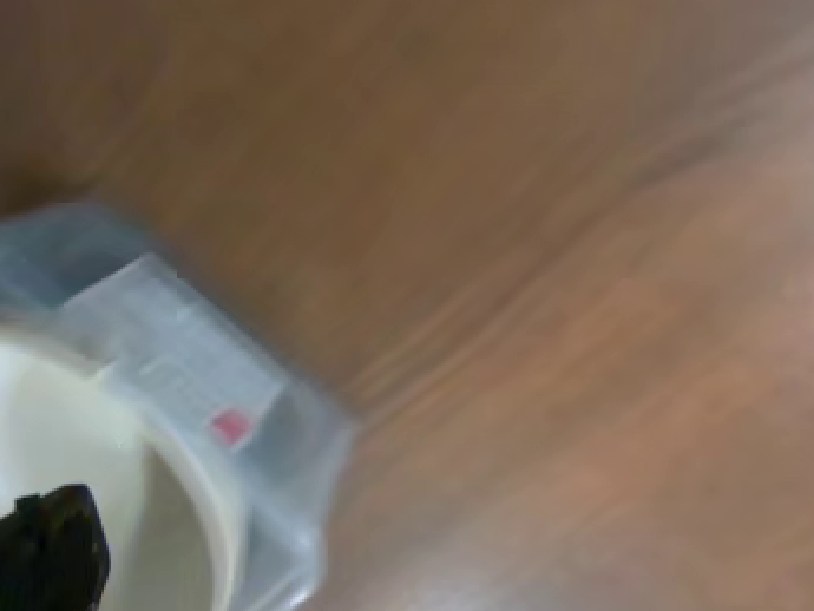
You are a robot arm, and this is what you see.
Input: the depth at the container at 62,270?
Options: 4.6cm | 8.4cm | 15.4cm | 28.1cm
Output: 28.1cm
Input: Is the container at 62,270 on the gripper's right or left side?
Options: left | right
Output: left
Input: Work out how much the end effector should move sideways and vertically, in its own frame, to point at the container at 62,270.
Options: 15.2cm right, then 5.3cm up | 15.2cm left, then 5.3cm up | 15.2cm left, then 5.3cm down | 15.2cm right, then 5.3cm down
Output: 15.2cm left, then 5.3cm down
